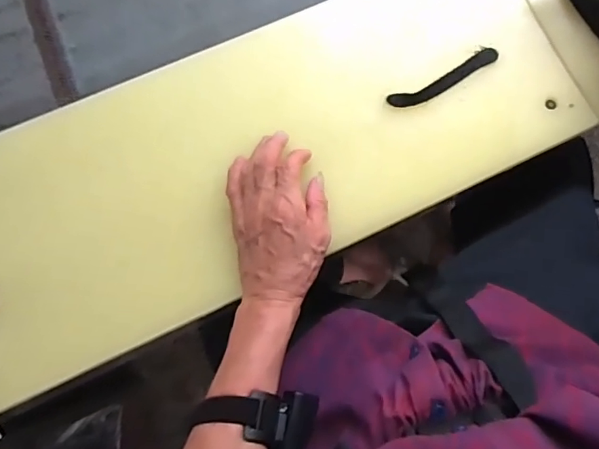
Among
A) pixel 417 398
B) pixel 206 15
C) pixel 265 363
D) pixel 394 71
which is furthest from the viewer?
pixel 206 15

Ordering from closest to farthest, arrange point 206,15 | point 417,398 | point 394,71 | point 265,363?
point 417,398 < point 265,363 < point 394,71 < point 206,15

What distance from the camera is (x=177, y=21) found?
63.1 cm

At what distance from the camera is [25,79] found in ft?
2.177

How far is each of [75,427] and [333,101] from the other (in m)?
0.915

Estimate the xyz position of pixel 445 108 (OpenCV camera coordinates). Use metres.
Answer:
(0.163, -0.129, 0.507)

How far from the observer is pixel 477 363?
0.396 m

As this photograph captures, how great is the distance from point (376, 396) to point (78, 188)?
371 mm

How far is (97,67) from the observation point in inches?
25.13

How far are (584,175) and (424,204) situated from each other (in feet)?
0.930

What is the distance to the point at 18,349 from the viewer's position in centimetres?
55.8

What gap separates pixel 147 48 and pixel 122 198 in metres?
0.199

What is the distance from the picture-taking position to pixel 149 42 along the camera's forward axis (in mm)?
632

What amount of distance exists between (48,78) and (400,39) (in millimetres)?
433

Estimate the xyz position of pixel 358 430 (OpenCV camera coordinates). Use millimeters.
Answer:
(53, 162, 408)

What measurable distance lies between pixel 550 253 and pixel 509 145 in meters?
0.133

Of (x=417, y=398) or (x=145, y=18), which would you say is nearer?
(x=417, y=398)

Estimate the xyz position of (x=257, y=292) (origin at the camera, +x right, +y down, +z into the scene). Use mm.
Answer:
(-32, 58, 469)

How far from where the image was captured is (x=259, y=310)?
462 mm

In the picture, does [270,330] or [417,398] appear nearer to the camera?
[417,398]

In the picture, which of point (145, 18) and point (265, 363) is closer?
point (265, 363)

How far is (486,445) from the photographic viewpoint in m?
0.300

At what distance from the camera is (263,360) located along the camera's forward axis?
440 mm
